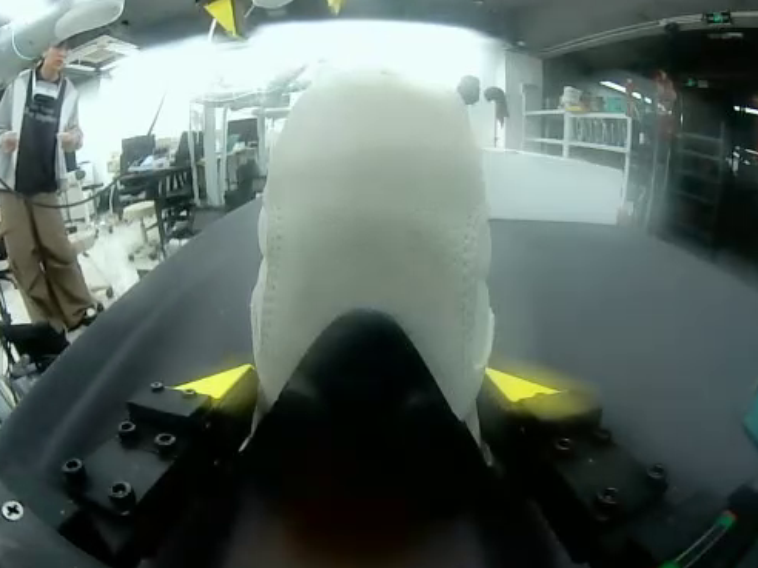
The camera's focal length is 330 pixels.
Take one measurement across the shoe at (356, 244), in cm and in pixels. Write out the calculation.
Physical size ≈ 5.9 cm
Edges: (260, 239), (490, 253)
Size in pixels = sqrt((490 - 260)^2 + (253 - 239)^2) = 230 px
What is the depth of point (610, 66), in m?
3.169
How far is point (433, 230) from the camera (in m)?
0.073
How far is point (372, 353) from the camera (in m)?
0.069
